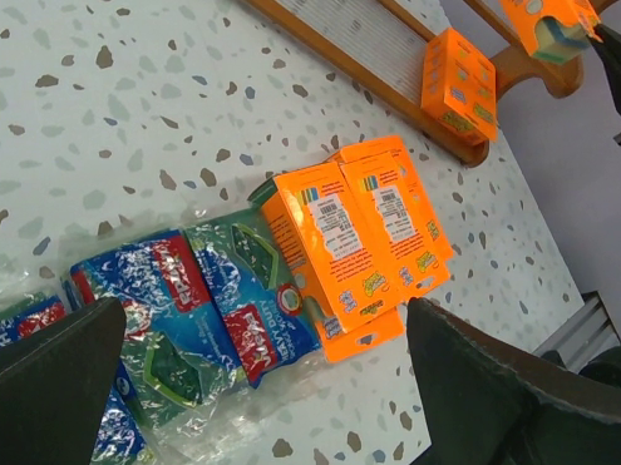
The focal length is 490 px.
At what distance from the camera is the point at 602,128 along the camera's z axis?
74.3 cm

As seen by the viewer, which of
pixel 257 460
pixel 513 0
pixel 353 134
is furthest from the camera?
pixel 353 134

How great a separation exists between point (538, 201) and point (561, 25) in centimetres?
45.9

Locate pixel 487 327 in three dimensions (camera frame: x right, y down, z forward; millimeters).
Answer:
(219, 118, 616)

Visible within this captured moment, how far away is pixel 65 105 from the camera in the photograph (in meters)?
0.385

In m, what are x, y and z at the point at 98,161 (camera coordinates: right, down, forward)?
(-0.172, -0.058, 0.387)

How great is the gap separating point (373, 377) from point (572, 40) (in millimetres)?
359

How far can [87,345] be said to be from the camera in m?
0.116

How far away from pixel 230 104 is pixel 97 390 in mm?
403

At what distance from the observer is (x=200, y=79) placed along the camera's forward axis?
1.558ft

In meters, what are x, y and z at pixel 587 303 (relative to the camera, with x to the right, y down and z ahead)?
(0.438, 0.113, 0.787)

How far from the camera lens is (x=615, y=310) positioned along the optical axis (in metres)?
0.793

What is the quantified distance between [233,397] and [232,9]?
407 millimetres

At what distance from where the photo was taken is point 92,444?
121 millimetres

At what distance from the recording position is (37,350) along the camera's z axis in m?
0.096

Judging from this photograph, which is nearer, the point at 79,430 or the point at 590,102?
the point at 79,430

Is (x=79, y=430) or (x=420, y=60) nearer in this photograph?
(x=79, y=430)

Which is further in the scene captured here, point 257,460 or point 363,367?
point 363,367

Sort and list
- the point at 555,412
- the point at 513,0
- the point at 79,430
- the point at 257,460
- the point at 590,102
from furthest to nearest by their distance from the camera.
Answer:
1. the point at 590,102
2. the point at 513,0
3. the point at 257,460
4. the point at 79,430
5. the point at 555,412

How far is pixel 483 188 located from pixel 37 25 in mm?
589

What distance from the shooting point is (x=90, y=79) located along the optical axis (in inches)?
15.97

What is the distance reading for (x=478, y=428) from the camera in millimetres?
98

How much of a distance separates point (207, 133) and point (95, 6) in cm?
15.1
